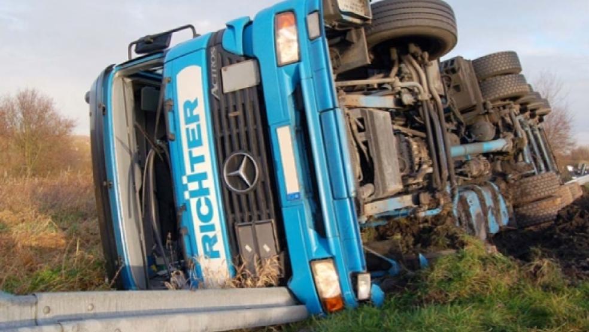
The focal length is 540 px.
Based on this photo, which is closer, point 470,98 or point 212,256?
point 212,256

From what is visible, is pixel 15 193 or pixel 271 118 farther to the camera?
pixel 15 193

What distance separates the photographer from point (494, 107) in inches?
237

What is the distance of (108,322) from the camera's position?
6.43ft

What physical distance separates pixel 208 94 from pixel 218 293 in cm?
111

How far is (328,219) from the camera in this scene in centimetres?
273

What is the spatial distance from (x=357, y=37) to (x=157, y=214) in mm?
1822

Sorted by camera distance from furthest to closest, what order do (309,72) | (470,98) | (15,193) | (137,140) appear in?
1. (15,193)
2. (470,98)
3. (137,140)
4. (309,72)

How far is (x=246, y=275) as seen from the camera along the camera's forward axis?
2895 millimetres

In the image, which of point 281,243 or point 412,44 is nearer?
point 281,243

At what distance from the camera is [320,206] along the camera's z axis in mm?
2777

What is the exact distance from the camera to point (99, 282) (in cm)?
385

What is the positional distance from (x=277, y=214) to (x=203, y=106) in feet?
2.42

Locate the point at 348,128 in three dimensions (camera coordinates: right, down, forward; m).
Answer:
(0.30, -0.21, 3.06)

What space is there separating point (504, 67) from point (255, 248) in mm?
4151

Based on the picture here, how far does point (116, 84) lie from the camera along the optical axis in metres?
3.59

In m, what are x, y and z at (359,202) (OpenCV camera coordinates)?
(0.35, 0.20, 2.89)

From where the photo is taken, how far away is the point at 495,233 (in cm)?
513

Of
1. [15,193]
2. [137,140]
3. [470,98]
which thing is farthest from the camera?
[15,193]

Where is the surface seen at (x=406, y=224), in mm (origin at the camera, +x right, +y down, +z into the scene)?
(834, 436, 4020)

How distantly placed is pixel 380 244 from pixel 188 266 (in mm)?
1271

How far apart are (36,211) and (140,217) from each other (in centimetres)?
463

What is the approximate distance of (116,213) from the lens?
338 cm
